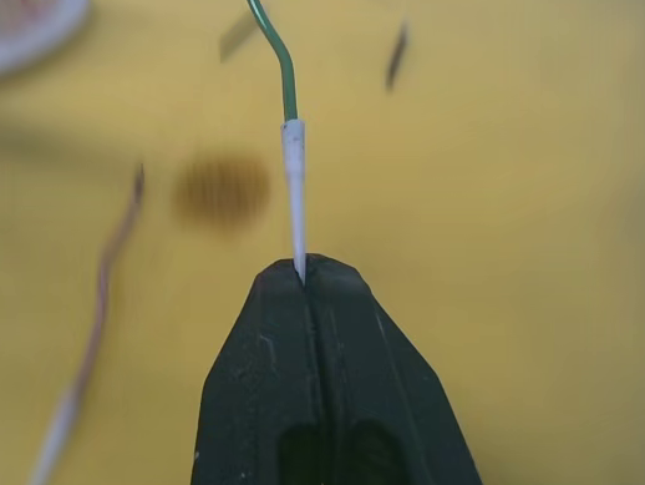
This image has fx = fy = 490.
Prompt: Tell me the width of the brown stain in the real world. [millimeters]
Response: 33

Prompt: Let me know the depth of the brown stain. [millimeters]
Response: 174

